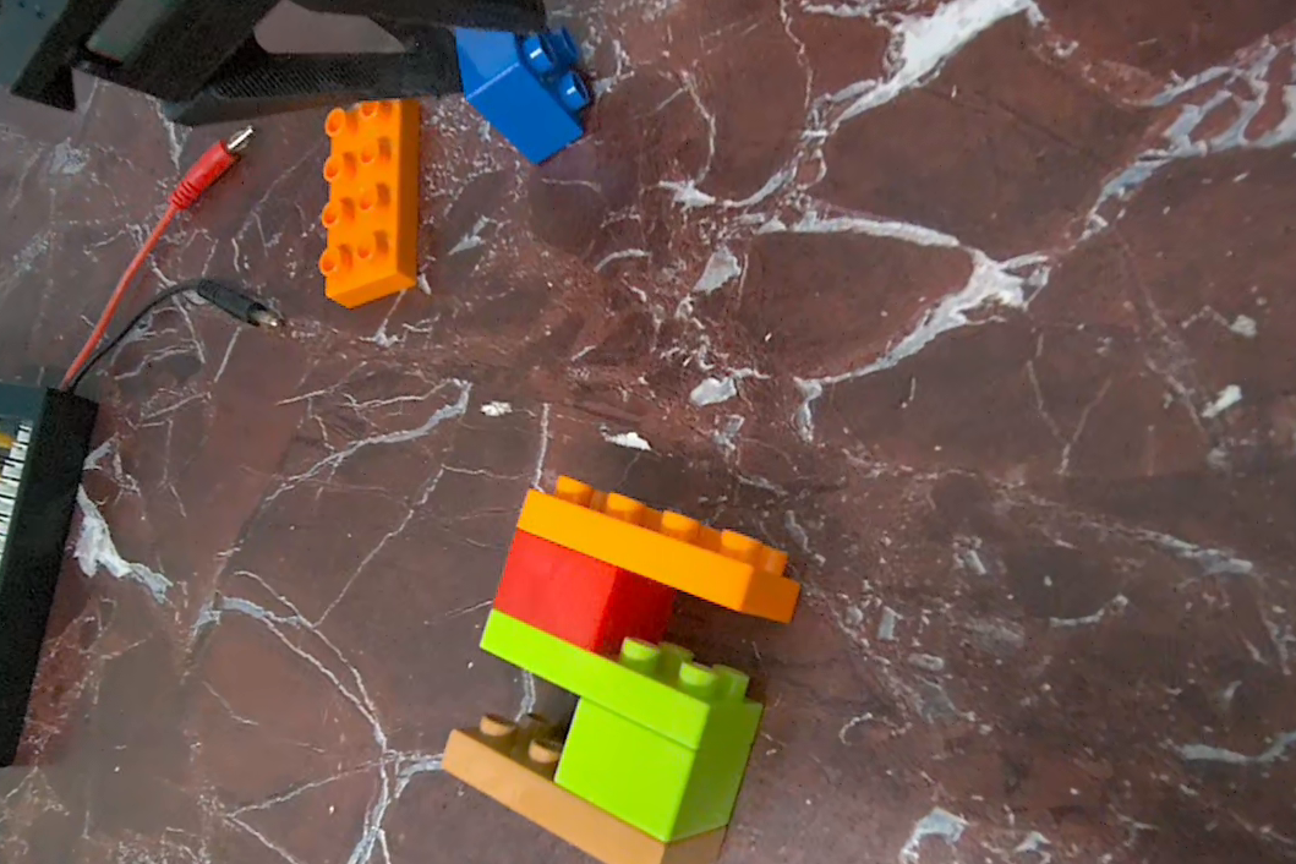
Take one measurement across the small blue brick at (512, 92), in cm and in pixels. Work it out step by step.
True span ≈ 3.4 cm
Opposite edges: (471, 102), (584, 76)
Apparent span = √((584 - 471)² + (102 - 76)²) = 116 px
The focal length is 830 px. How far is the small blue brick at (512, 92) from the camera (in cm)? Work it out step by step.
Depth = focal length × true span / apparent span = 830 × 3.4 / 116 = 24.3 cm
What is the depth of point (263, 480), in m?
0.29
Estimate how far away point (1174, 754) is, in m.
0.17
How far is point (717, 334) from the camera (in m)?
0.22
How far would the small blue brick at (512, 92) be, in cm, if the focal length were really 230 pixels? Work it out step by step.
Depth = focal length × true span / apparent span = 230 × 3.4 / 116 = 6.7 cm
